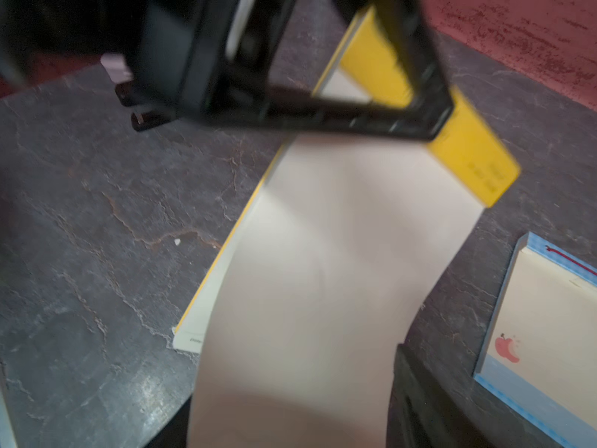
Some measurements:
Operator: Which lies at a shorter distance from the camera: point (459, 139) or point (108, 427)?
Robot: Point (459, 139).
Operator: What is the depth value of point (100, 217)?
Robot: Around 275 millimetres.
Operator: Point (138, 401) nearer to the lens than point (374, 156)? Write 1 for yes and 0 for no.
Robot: 0
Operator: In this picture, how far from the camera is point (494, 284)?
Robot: Around 234 millimetres.
